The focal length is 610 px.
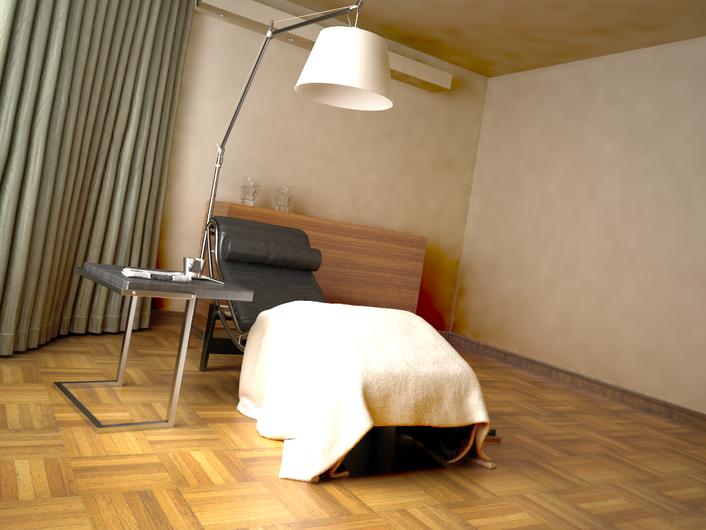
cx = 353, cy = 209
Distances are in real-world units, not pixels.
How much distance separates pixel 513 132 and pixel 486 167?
0.41m

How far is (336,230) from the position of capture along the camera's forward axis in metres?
4.38

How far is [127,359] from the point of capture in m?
3.10

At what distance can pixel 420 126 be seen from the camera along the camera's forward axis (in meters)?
5.29

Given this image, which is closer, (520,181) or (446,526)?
(446,526)

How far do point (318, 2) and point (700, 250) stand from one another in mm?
3094

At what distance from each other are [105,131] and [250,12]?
140cm

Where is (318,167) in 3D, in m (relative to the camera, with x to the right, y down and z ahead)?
(-0.27, -0.34, 4.78)

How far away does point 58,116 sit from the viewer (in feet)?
9.54

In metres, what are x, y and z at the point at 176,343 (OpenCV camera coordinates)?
(-1.07, 0.80, 3.67)

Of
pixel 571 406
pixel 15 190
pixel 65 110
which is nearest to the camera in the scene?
pixel 15 190

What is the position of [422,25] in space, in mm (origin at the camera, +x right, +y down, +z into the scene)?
(526, -1403, 4622)

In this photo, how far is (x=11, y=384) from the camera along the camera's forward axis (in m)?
2.43

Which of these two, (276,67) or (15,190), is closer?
(15,190)

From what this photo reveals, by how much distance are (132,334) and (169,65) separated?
66.3 inches

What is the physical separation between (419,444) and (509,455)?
0.39 meters

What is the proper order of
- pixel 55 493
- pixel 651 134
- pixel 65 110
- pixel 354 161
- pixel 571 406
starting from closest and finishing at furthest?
pixel 55 493 → pixel 65 110 → pixel 571 406 → pixel 651 134 → pixel 354 161

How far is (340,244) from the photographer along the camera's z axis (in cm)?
440

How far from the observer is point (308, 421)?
2221mm

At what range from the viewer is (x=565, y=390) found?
4181mm

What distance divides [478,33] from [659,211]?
71.7 inches

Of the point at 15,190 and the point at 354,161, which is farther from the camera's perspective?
the point at 354,161

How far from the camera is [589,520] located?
2003 millimetres
